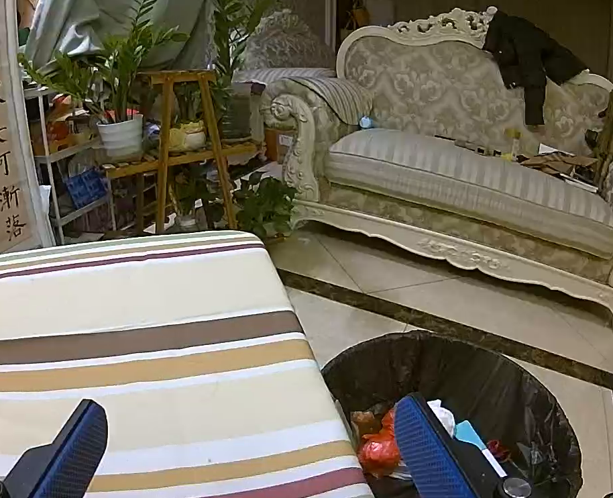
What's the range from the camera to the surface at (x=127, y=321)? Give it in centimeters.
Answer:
about 31.6cm
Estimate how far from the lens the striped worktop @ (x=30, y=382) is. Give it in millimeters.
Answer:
about 241mm
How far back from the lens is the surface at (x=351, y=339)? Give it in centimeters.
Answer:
about 126.5cm
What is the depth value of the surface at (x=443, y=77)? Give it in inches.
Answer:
about 74.6in
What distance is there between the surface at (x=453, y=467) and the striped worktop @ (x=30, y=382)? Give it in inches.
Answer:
about 11.4in
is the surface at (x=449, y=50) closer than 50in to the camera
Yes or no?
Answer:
no
